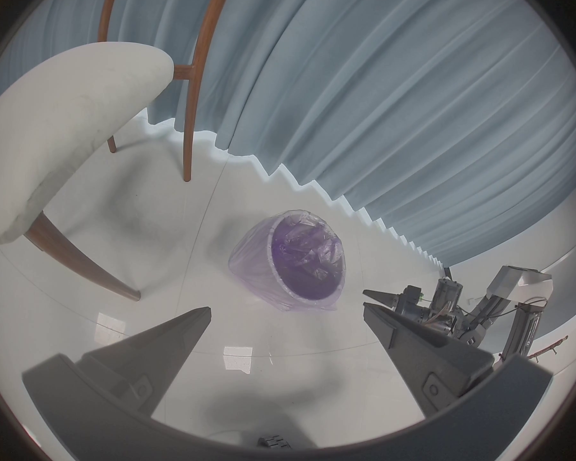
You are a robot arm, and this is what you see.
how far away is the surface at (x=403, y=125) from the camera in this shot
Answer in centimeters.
approx. 52.0 centimeters
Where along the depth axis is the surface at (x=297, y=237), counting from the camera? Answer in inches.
approx. 18.7 inches
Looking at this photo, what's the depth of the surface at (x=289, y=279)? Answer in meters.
approx. 0.432 meters
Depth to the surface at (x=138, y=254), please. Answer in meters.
approx. 0.370 meters
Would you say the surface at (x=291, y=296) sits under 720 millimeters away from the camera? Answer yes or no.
yes
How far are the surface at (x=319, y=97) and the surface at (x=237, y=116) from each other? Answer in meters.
approx. 0.296 meters
